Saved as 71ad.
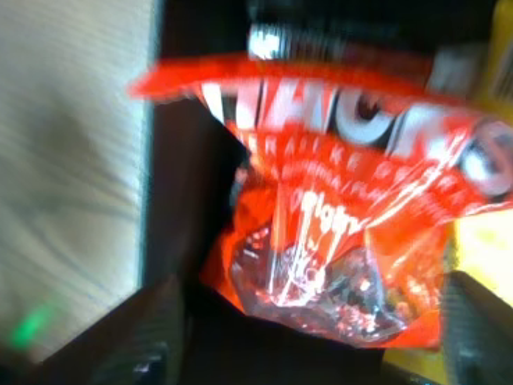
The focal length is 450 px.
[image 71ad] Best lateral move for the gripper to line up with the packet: right.
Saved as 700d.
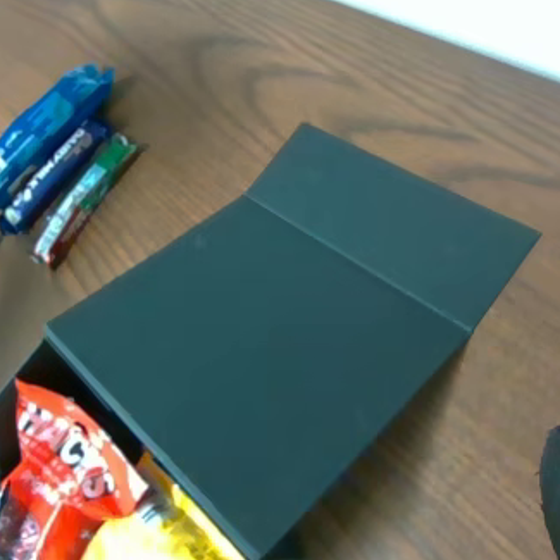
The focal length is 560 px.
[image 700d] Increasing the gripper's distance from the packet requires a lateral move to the right.
